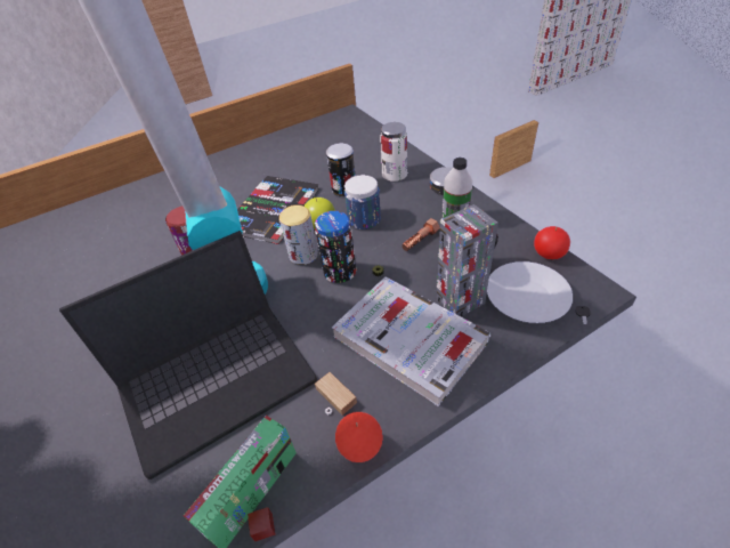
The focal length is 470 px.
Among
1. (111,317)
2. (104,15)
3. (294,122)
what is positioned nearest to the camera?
(104,15)

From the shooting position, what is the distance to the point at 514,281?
37.86 inches

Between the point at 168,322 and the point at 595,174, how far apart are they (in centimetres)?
249.0

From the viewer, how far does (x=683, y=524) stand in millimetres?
1364

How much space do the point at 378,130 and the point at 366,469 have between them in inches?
41.13

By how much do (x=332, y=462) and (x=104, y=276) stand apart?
0.705 m

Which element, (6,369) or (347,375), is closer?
(347,375)

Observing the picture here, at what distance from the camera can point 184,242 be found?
103.9 cm

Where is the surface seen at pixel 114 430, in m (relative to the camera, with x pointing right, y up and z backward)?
(-0.426, -0.267, -0.794)

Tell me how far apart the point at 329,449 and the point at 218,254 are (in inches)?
15.11

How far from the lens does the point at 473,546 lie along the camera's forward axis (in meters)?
1.365

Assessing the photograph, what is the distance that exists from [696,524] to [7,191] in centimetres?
210.5

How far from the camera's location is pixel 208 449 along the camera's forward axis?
75.9 cm

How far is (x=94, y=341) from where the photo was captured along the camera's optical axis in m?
0.782

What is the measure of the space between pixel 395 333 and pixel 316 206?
386 mm

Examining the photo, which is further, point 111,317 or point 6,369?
point 6,369

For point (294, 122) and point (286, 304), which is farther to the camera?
point (294, 122)

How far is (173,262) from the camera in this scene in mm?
792

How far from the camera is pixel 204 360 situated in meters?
0.870

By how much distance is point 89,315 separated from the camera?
2.484ft

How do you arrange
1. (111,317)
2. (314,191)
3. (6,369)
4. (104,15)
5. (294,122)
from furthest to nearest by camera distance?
(294,122) > (314,191) > (6,369) > (111,317) > (104,15)

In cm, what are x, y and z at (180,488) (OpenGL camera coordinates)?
(-28.3, -32.9, -71.8)

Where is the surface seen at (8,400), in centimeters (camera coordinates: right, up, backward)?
(-65.1, -23.0, -85.4)
